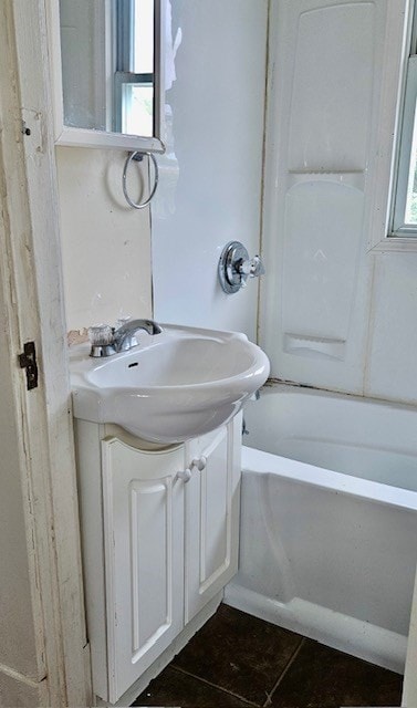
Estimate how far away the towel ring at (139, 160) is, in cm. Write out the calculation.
Edge pixels: (142, 152), (137, 210)
Real span: about 16.1 cm
Span in the image = sqrt((142 - 137)^2 + (210 - 152)^2) = 58 px
Focal length: about 590 px
Depth = focal length * real span / span in the image = 590 * 16.1 / 58 = 163.8 cm
